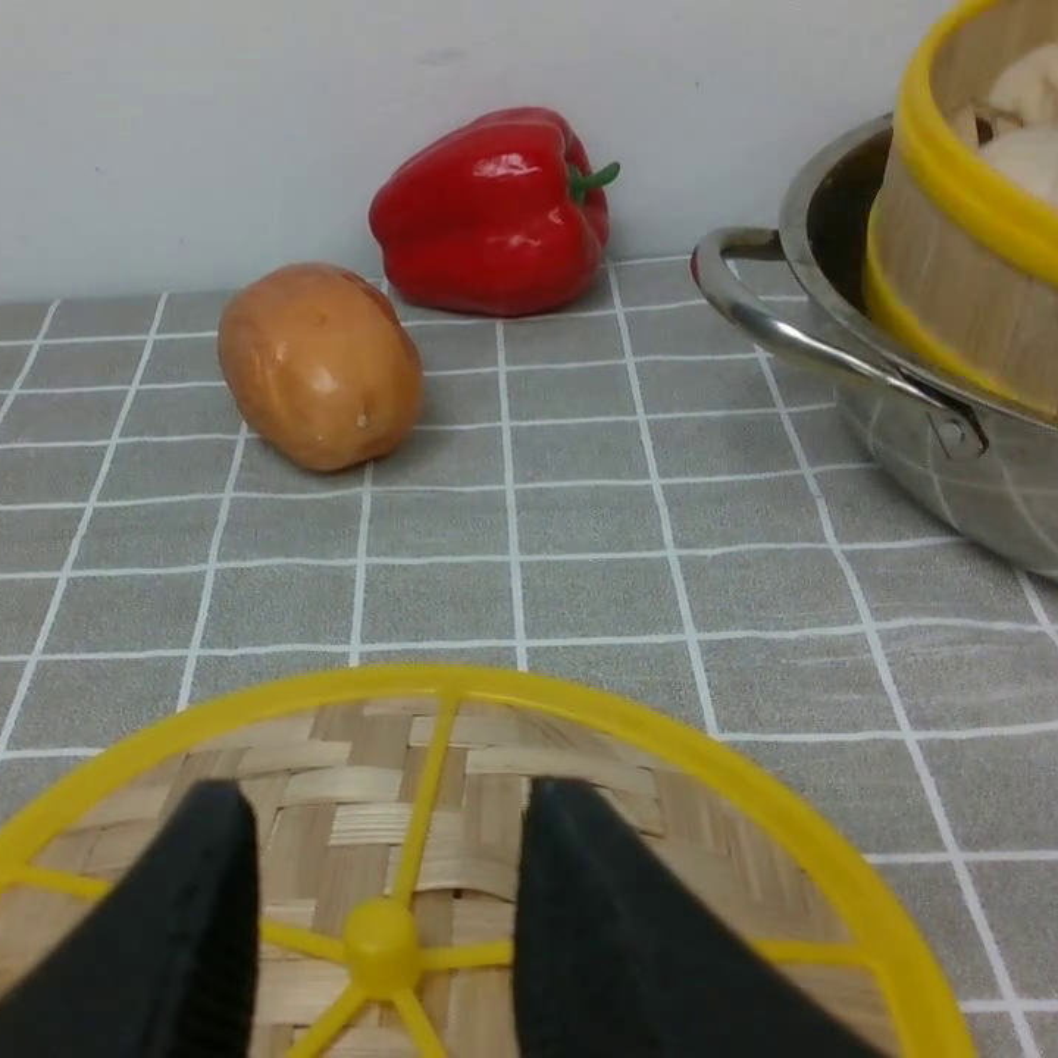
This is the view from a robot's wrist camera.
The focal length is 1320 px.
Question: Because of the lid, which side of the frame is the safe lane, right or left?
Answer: Right

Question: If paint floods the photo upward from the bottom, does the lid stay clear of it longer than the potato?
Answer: No

